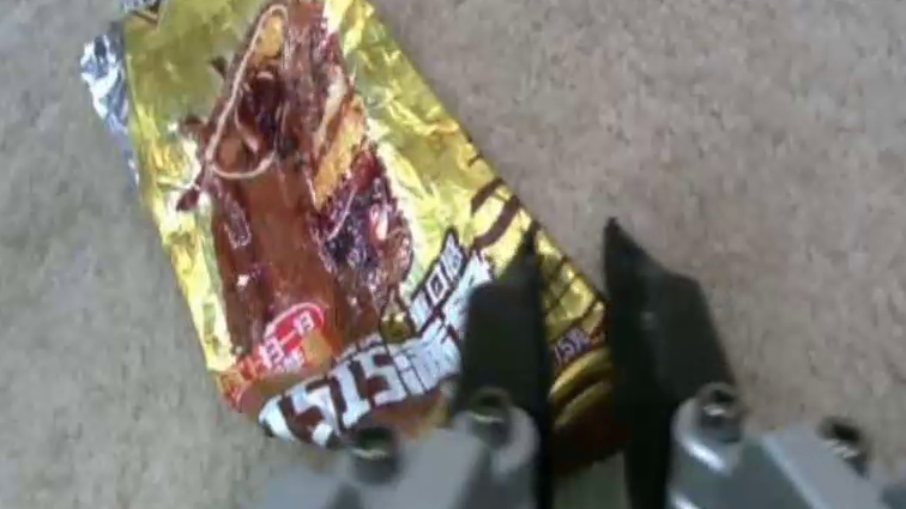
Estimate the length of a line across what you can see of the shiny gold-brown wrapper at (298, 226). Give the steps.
True span ≈ 7.6 cm
Endpoints: (191, 309), (447, 112)
Span in pixels = √((447 - 191)² + (309 - 112)²) = 323 px
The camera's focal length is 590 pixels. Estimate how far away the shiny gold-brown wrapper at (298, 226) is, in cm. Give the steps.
Depth = focal length × true span / span in pixels = 590 × 7.6 / 323 = 13.9 cm
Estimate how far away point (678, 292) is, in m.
0.103
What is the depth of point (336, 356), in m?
0.131
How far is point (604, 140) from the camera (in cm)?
14.5
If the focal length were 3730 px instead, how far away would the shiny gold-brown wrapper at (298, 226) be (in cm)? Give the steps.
Depth = focal length × true span / span in pixels = 3730 × 7.6 / 323 = 87.8 cm
